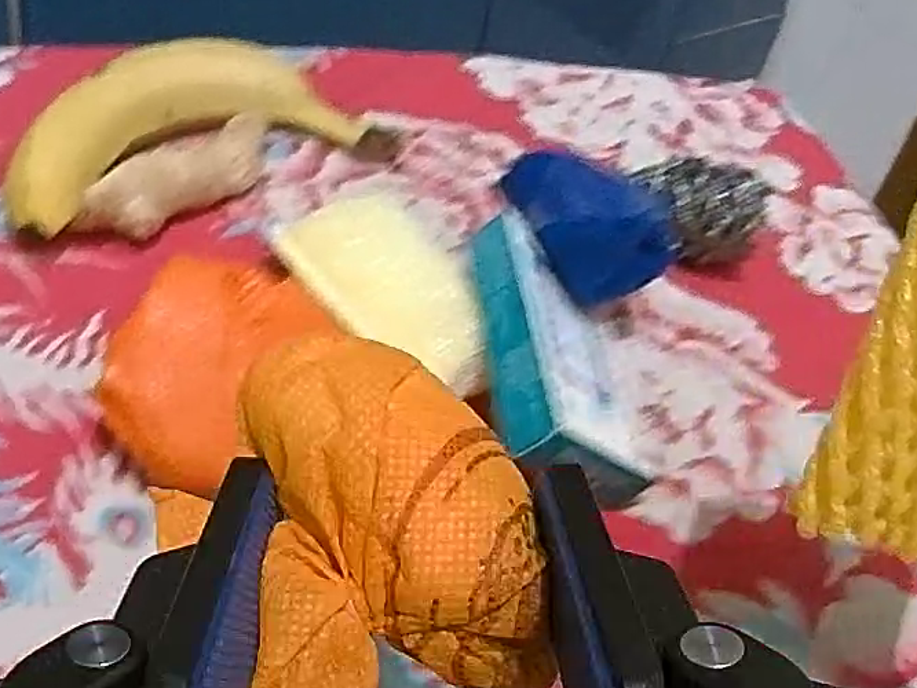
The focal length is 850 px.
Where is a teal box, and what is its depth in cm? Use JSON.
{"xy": [545, 343], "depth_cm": 23.8}
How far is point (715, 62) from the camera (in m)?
1.25
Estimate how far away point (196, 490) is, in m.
0.21
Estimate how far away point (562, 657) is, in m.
0.09
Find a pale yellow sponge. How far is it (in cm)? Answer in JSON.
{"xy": [387, 274], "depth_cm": 28.1}
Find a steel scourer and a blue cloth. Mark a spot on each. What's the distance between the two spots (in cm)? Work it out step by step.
Steel scourer: pixel (711, 212), depth ≈ 32.0 cm
Blue cloth: pixel (587, 219), depth ≈ 26.0 cm
Offset in the image plane ≈ 6.3 cm
Depth offset = 32.0 - 26.0 = 6.0 cm
Straight-line distance = √(offset in the image plane² + depth offset²) = √(6.3² + 6.0²) = 8.7 cm
